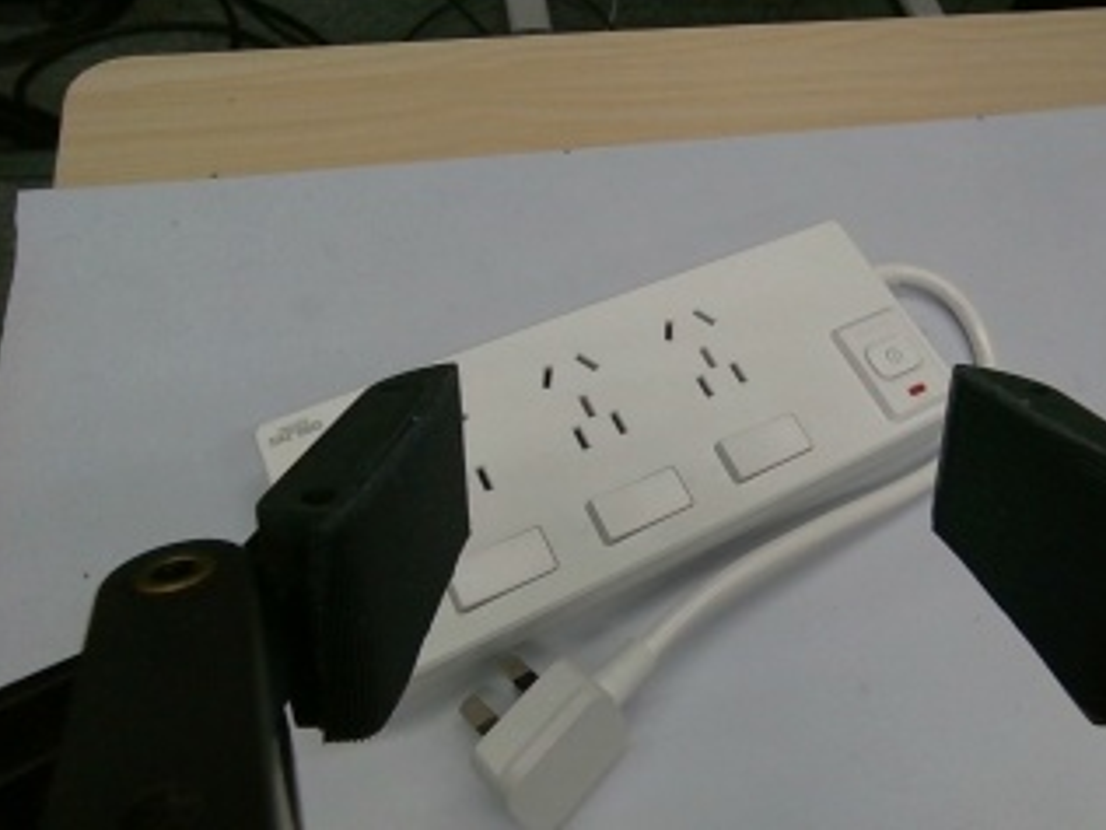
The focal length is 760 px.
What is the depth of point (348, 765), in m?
0.20
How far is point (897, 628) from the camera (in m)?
0.24
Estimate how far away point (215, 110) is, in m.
0.33
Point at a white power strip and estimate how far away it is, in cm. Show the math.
Position in the image: (645, 446)
Endpoints: (588, 308), (696, 552)
Size in pixels = √((696 − 588)² + (552 − 308)²) = 267 px
Physical size ≈ 8.7 cm
Depth = focal length × physical size ÷ size in pixels = 760 × 8.7 ÷ 267 = 24.8 cm
